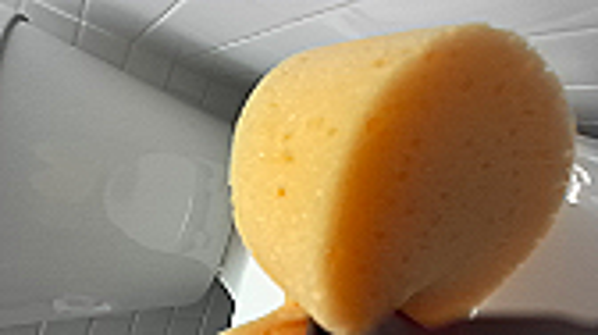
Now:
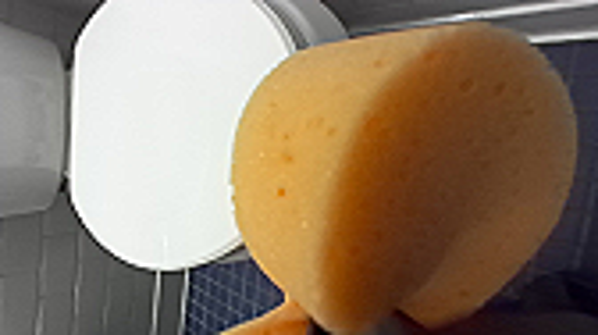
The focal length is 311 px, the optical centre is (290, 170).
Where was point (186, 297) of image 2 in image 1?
out of view
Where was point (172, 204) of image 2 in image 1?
out of view
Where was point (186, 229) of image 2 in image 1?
out of view
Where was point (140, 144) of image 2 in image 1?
out of view
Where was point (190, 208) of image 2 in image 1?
out of view
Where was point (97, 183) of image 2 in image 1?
out of view
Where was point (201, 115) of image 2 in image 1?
out of view
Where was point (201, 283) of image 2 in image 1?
out of view
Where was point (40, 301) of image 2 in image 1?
out of view
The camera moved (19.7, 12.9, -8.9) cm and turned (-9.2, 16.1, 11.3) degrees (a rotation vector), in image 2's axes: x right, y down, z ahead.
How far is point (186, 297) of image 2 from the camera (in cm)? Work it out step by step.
In image 1: out of view, so can't triangulate
Depth ≈ 110.3 cm
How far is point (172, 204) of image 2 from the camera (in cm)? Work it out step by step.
In image 1: out of view, so can't triangulate
Depth ≈ 34.9 cm
